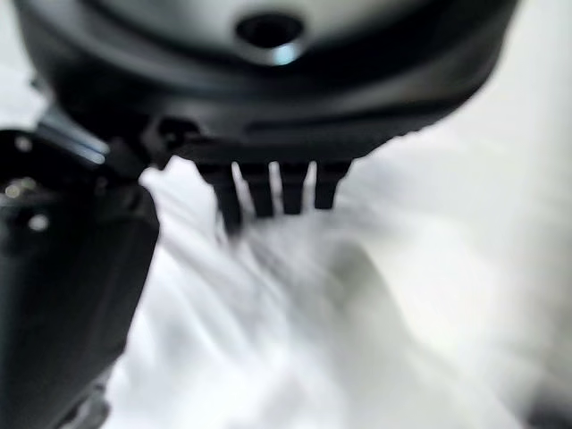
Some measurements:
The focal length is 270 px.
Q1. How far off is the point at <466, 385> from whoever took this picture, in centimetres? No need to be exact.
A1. About 15 cm.

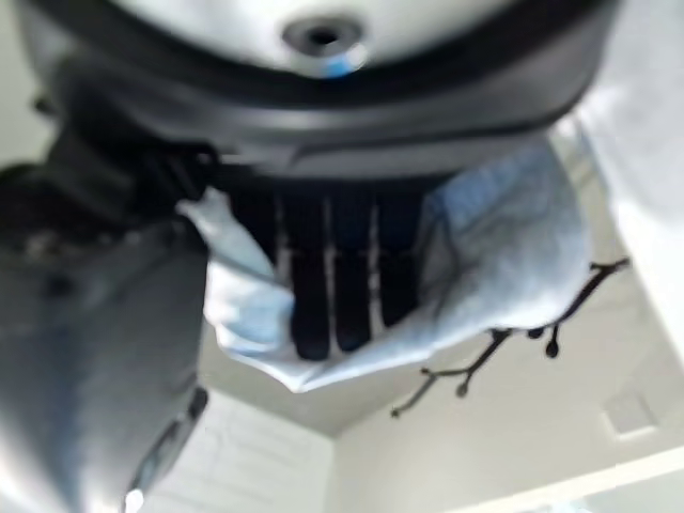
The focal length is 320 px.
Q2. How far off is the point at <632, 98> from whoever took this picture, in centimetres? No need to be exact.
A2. About 7 cm.

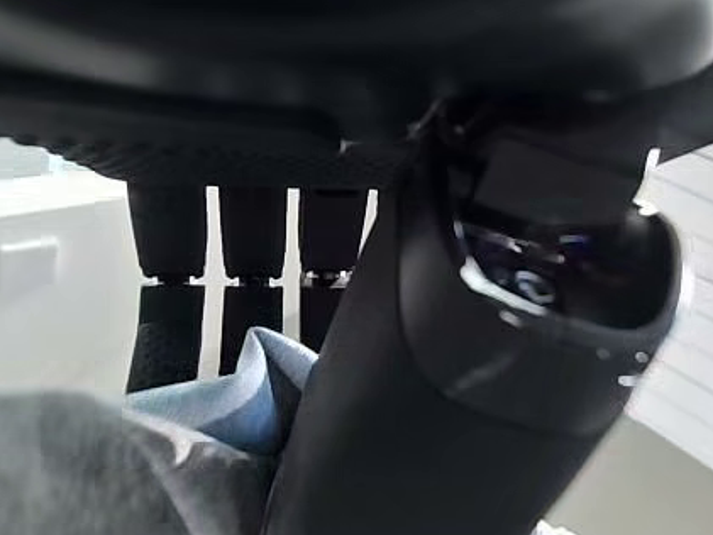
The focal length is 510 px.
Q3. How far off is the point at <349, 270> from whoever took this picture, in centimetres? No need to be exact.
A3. About 15 cm.

